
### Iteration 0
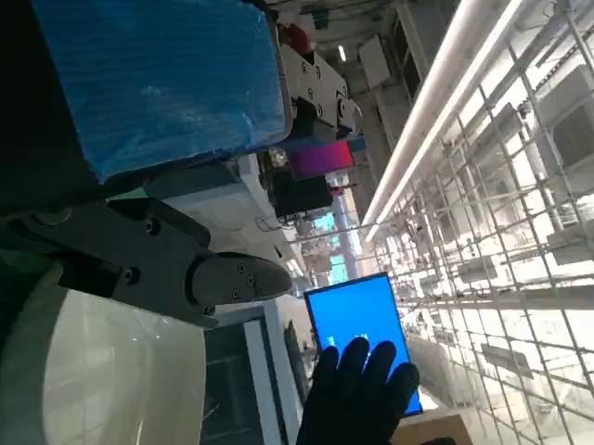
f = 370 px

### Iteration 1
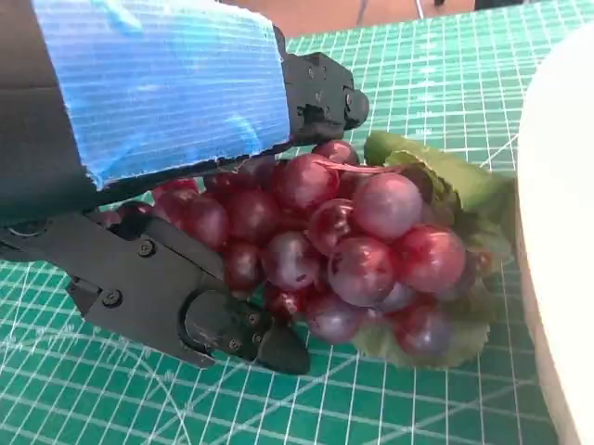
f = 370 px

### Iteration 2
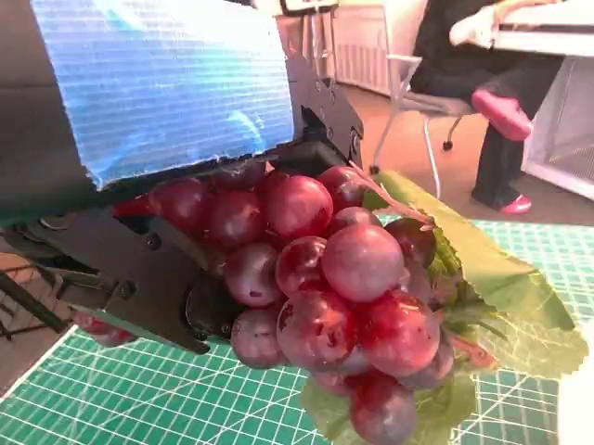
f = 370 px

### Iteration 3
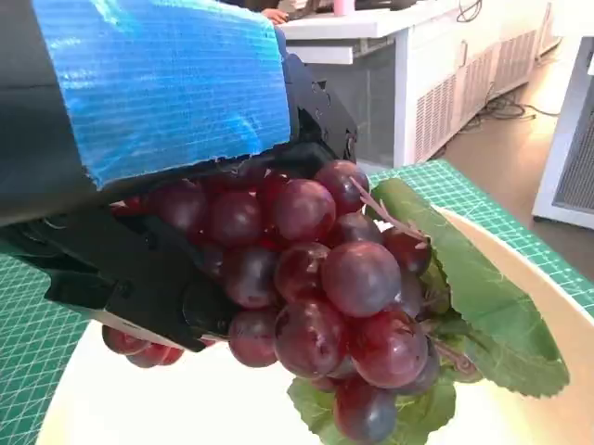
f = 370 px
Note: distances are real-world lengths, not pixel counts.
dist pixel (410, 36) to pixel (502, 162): 89.2 cm.
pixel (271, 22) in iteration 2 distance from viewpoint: 7.5 cm.
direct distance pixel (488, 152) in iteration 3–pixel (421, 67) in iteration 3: 72.6 cm.
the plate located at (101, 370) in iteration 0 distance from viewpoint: 33.1 cm.
